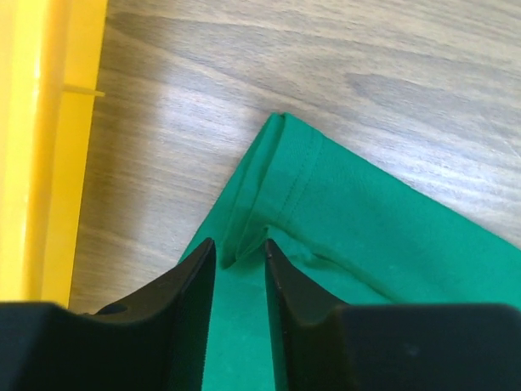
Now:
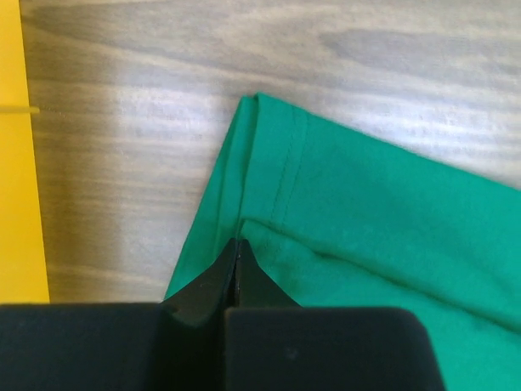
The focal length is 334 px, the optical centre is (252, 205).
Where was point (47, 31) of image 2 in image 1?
[122, 32]
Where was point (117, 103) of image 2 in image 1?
[167, 99]
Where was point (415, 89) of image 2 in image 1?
[418, 133]
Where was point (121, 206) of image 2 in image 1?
[152, 186]
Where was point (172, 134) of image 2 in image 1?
[207, 134]
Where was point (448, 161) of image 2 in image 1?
[437, 199]
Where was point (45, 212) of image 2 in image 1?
[87, 179]
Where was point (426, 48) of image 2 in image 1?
[433, 100]
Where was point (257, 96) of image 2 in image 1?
[284, 115]
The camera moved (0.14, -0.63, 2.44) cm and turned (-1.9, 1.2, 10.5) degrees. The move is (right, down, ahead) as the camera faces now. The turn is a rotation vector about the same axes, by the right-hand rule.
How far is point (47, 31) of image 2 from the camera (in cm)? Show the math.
Match in image 1: (122, 32)
Lens distortion: small
Corrected for the turn = (122, 32) rotated by (1.9, -1.2, -10.5) degrees = (80, 44)
Disparity in x = 80 − 47 = 33 px
Pixels from centre = 80 − 252 = -172 px
Depth = (focal length × move right − pixels from centre × move ahead) / disparity = (334 × 0.14 − (-172) × 2.44) / 33 = (46.76 − (-419.68)) / 33 = 466.44 / 33 = 14.1 cm
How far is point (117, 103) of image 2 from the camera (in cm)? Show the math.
Match in image 1: (167, 99)
Lens distortion: small
Corrected for the turn = (167, 99) rotated by (1.9, -1.2, -10.5) degrees = (139, 104)
Disparity in x = 139 − 117 = 22 px
Pixels from centre = 139 − 252 = -113 px
Depth = (focal length × move right − pixels from centre × move ahead) / disparity = (334 × 0.14 − (-113) × 2.44) / 22 = (46.76 − (-275.72)) / 22 = 322.48 / 22 = 14.7 cm
